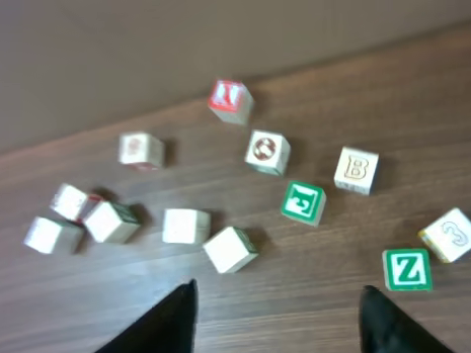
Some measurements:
Operator: Lateral offset direction of the pale cube at (230, 249) relative to the TCP: left or right?
Robot: left
Operator: how far ahead along the gripper direction is the pale cube at (230, 249)
Report lengths in millimetres.
Robot: roughly 163 mm
